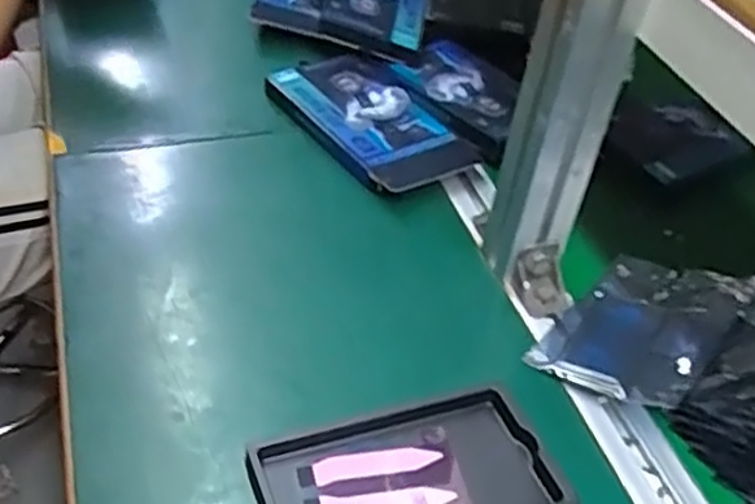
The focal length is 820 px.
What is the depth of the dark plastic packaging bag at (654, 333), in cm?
53.5
